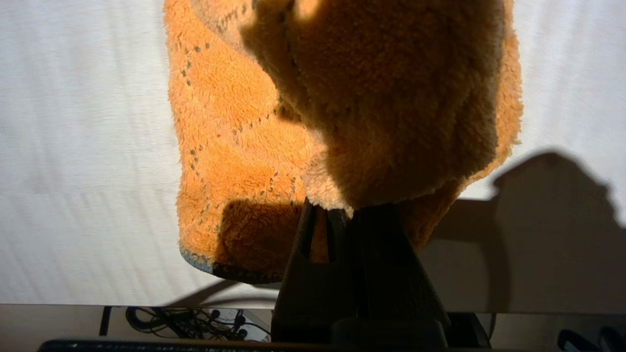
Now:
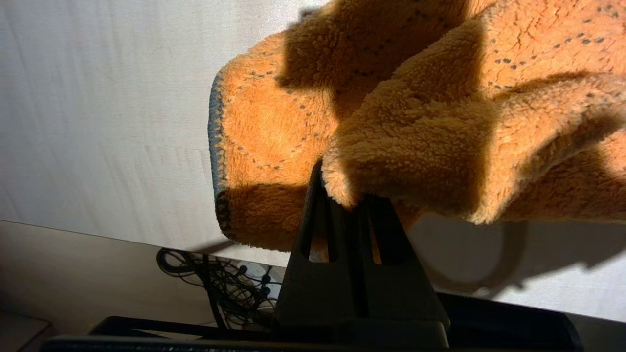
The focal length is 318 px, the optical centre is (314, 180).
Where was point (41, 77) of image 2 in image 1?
out of view
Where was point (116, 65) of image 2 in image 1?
out of view
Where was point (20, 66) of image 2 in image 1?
out of view
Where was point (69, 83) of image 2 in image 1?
out of view
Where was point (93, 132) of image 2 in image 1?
out of view
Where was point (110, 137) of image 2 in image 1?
out of view
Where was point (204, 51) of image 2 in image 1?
out of view
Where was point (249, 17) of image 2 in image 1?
out of view
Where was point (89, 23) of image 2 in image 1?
out of view
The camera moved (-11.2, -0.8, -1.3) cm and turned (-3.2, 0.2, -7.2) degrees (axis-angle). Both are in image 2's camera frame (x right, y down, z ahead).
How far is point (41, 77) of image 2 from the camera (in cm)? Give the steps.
In image 1: out of view, so can't triangulate
Depth by eye ≈ 17.8 cm
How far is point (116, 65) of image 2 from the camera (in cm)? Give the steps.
In image 1: out of view, so can't triangulate
Depth by eye ≈ 16.6 cm
